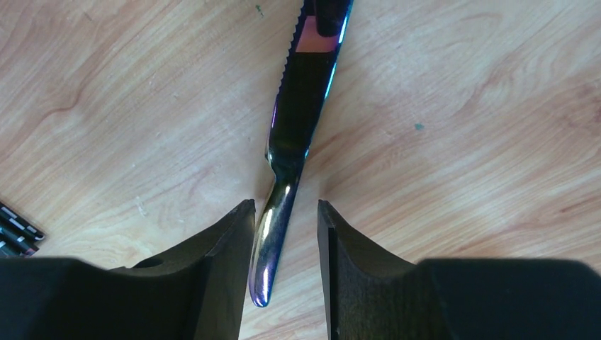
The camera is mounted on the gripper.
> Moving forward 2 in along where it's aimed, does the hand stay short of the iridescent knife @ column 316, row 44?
no
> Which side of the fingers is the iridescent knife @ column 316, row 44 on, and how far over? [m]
0.013 to the right
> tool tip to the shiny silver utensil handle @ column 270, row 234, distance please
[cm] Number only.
2.1
